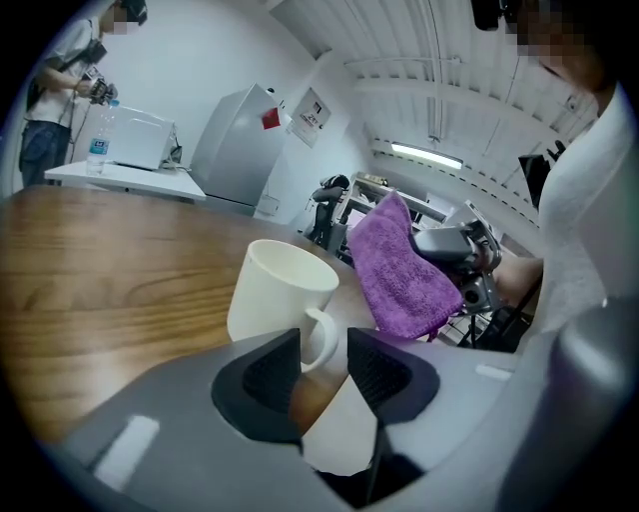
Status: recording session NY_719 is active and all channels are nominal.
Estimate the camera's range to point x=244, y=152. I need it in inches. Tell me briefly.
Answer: About 37.2 in from the camera.
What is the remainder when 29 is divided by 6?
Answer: The remainder is 5.
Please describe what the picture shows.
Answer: A wide-angle view from a gripper shows a white mug on a wooden table, with a purple cloth held by another gripper and two people in a white-walled room.
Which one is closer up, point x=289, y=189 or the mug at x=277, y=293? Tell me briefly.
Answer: I'd say the mug at x=277, y=293.
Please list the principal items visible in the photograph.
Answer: Mug, cloth, table, bottle, refrigerator, grippers, people
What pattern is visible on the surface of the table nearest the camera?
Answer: Wood grain
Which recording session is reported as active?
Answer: NY_719
